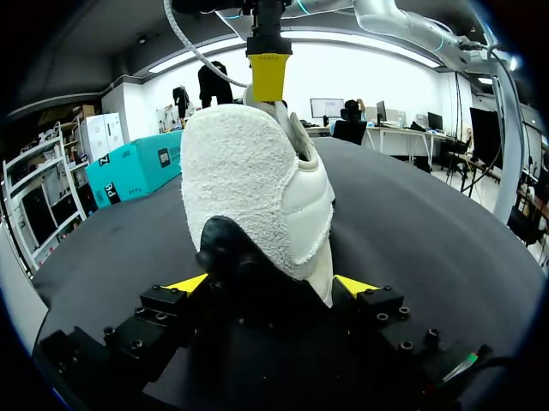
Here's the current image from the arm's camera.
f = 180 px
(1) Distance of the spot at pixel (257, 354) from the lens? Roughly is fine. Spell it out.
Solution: Eight centimetres
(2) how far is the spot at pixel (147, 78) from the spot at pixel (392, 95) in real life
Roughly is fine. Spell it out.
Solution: Five hundred ten centimetres
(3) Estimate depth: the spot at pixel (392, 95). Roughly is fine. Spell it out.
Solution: Two hundred fifty-four centimetres
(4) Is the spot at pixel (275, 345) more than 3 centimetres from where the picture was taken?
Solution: Yep
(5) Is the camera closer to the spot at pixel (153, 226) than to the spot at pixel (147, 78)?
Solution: Yep
